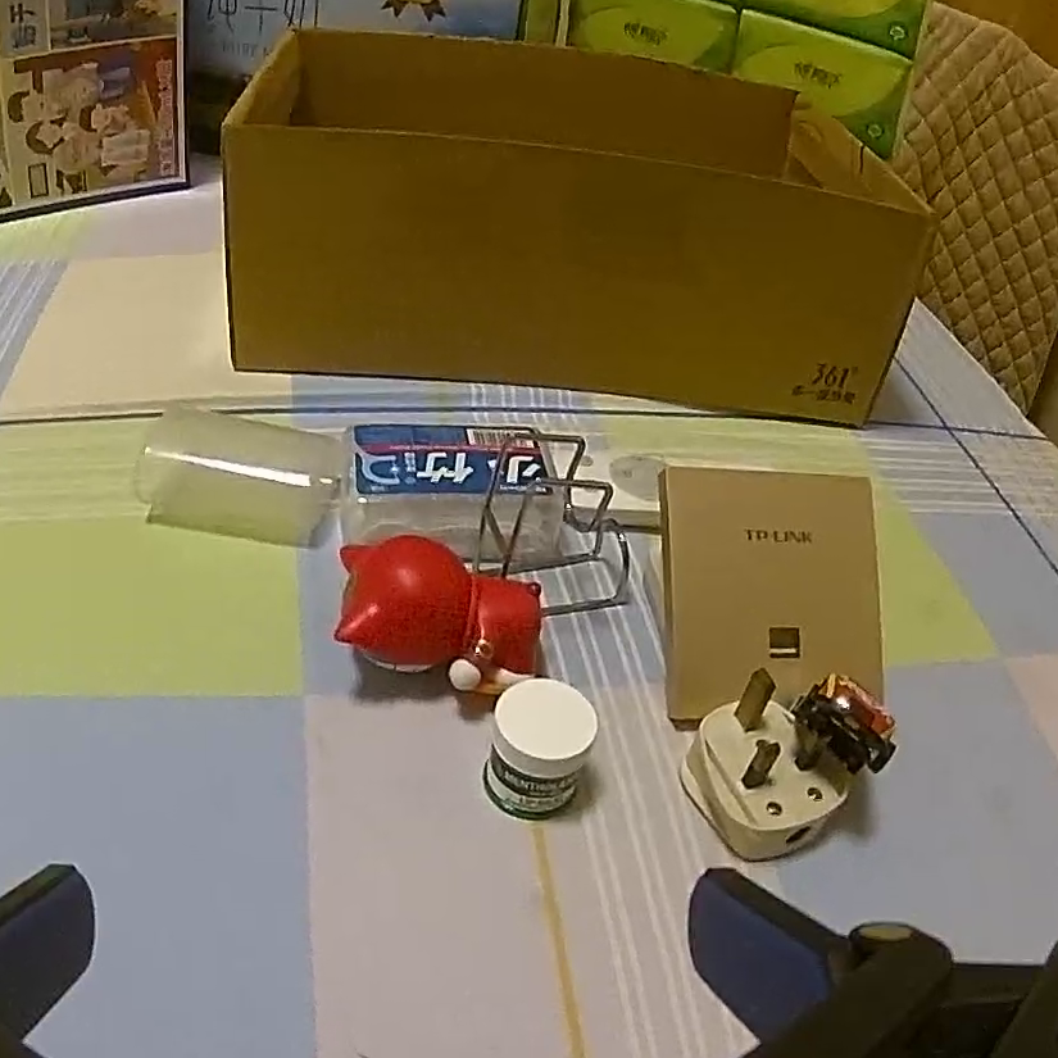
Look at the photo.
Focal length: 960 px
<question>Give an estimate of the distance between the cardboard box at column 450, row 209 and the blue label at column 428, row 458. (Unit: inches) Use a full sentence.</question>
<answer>The blue label at column 428, row 458 lies at a distance from the cardboard box at column 450, row 209 of about 4.6 inches.</answer>
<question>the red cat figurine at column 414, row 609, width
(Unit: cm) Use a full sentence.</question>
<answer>The span of the red cat figurine at column 414, row 609 from edge to edge is 3.9 centimeters.</answer>
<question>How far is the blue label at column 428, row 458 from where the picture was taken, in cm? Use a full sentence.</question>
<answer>The estimated depth of the blue label at column 428, row 458 from the camera is 36.4 centimeters.</answer>
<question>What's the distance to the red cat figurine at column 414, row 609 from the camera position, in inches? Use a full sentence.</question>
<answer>The red cat figurine at column 414, row 609 appears at a camera distance of 11.8 inches.</answer>
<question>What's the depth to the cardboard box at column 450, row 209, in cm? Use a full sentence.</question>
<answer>In this image, the depth of the cardboard box at column 450, row 209 is roughly 38.1 centimeters.</answer>
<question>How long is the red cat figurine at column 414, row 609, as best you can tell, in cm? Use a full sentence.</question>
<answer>Taking its longest dimension, the red cat figurine at column 414, row 609 measures about 6.5 centimeters.</answer>
